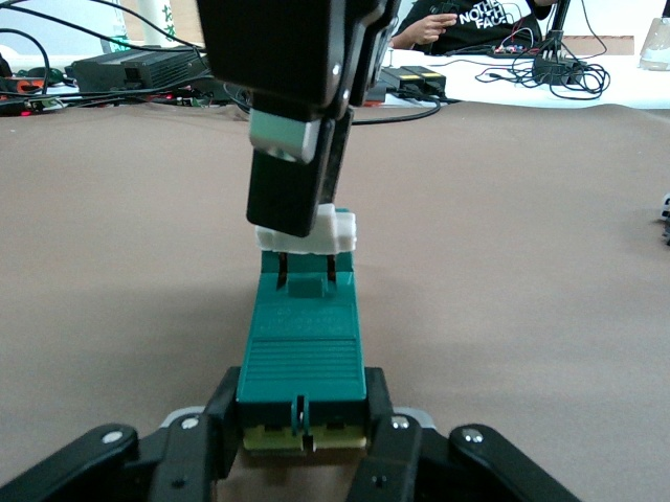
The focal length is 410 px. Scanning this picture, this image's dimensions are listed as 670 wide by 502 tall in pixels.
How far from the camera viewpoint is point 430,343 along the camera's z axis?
0.192 meters

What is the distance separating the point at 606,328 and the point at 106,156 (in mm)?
453

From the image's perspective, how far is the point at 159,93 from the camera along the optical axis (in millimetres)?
589

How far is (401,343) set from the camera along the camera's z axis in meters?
0.193

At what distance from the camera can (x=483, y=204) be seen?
1.046 feet

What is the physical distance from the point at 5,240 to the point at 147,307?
143mm

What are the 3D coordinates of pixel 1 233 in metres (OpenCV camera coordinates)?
(-0.236, -0.015, 0.282)

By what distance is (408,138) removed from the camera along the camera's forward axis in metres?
0.462

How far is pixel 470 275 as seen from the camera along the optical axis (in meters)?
0.238

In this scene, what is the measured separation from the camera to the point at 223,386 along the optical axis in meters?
0.140

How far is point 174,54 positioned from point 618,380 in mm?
746

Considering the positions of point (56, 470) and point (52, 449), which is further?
point (52, 449)

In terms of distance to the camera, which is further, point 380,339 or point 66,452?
point 380,339

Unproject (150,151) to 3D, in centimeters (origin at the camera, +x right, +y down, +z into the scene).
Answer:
(-19.9, -11.1, 42.8)

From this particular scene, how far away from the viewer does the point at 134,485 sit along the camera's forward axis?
0.341 ft

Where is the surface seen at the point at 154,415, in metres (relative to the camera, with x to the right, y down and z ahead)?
(-0.073, 0.064, 0.160)

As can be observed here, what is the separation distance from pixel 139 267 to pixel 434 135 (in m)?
0.357

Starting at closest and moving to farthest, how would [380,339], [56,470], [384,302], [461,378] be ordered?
[56,470] → [461,378] → [380,339] → [384,302]

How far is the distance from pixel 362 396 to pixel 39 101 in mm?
648

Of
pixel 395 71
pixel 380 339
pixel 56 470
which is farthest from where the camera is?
pixel 395 71

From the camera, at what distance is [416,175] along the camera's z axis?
0.370 metres

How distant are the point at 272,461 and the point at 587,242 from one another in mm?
243

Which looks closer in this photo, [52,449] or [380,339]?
[52,449]
